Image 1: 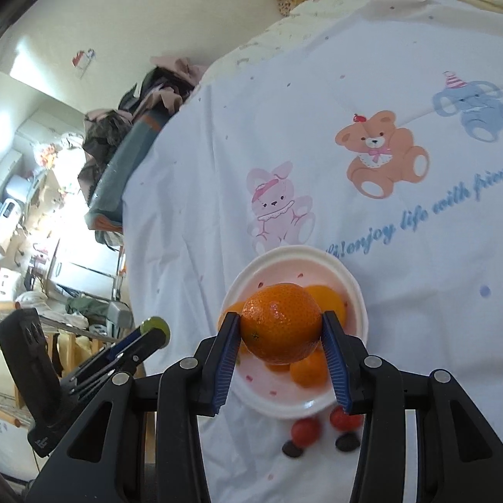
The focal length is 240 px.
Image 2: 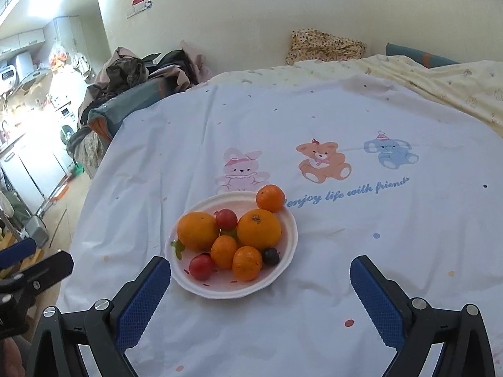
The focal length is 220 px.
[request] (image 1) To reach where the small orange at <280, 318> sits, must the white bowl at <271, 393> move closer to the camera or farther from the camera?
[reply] closer
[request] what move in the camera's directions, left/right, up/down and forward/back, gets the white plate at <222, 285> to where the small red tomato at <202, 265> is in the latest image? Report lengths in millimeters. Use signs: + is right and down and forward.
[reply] (-26, -29, 0)
